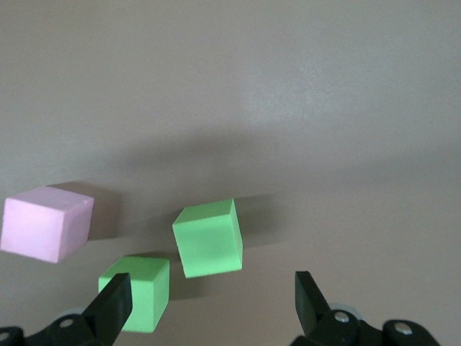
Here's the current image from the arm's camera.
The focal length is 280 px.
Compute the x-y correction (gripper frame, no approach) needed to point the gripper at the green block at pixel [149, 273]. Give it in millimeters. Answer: 80mm left / 68mm down.
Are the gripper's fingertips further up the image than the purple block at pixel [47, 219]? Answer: No.
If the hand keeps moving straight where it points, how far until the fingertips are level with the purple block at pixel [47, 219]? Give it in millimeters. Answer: About 122mm.
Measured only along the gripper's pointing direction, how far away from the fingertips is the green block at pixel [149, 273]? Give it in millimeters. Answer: About 140mm.
